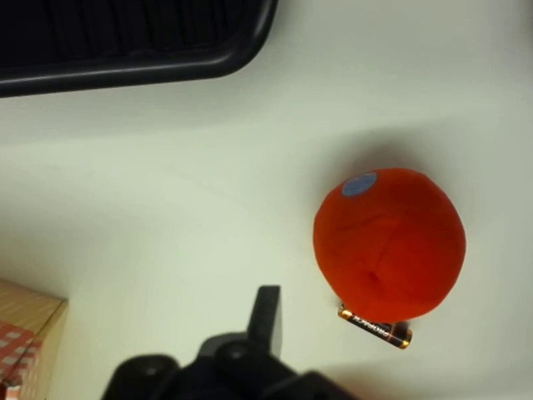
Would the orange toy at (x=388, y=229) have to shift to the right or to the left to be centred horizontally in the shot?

Left

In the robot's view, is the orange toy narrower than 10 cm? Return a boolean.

True

